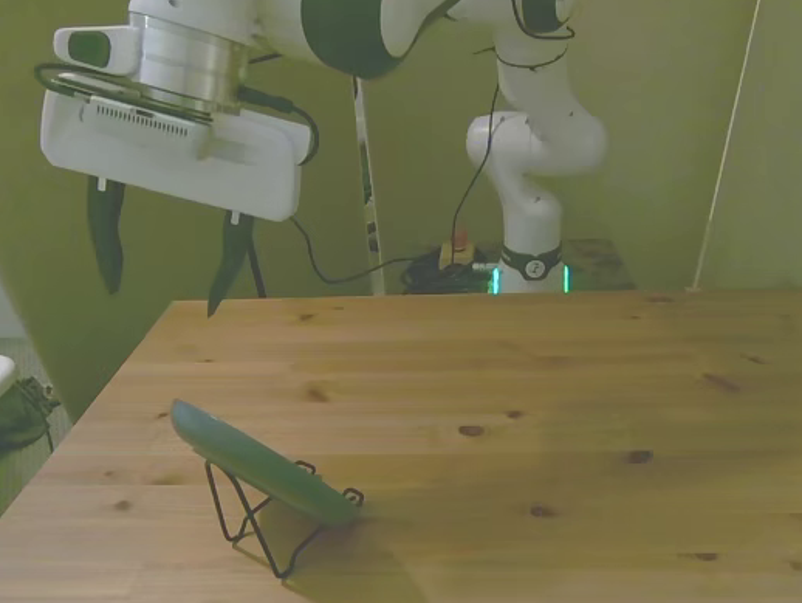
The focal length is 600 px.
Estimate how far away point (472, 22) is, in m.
0.82
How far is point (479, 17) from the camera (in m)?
0.80
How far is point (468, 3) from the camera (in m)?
0.78
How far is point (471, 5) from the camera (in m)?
0.78
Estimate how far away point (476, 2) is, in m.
0.78
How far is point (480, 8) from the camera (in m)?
0.78
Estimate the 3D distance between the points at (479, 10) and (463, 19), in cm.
4.1
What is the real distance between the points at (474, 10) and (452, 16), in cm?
4.8
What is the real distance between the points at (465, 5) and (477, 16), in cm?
2.1
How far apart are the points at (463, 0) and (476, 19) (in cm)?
2.9
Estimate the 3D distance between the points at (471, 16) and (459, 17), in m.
0.03
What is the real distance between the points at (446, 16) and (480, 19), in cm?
6.0
